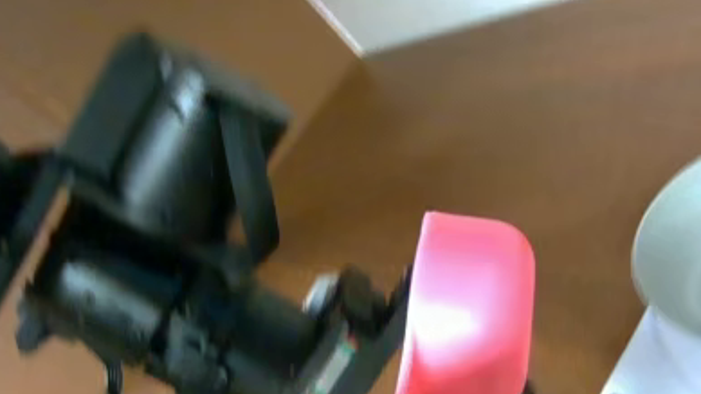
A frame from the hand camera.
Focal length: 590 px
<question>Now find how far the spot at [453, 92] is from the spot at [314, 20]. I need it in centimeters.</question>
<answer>Approx. 41.0 centimeters</answer>
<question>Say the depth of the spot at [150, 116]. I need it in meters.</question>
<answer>Approx. 0.217 meters</answer>
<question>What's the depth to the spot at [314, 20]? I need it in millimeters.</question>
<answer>Approx. 1057 millimeters</answer>
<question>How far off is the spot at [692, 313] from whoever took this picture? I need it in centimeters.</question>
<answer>Approx. 27.2 centimeters</answer>
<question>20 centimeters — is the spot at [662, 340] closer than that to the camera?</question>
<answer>No</answer>
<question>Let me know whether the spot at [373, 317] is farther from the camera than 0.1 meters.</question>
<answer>Yes</answer>
